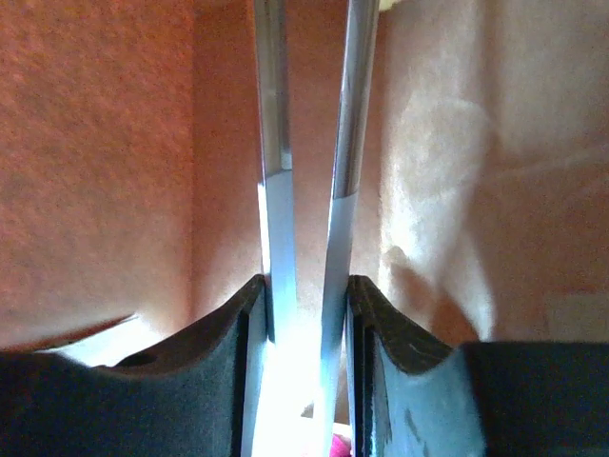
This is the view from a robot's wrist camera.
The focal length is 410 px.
Looking through the camera, point column 122, row 432 is about 4.9 centimeters away.
From where the picture was taken, point column 392, row 323 is about 9.4 centimeters away.
Depth comparison of point column 410, row 327 and point column 277, row 240: the farther is point column 277, row 240.
The segment joining point column 122, row 432 and point column 392, row 323 has a length of 6.1 centimeters.
Of point column 342, row 253 and point column 380, row 357, the more remote from the camera is point column 342, row 253.
The distance of point column 380, row 357 from point column 342, row 253 is about 5.1 centimeters.
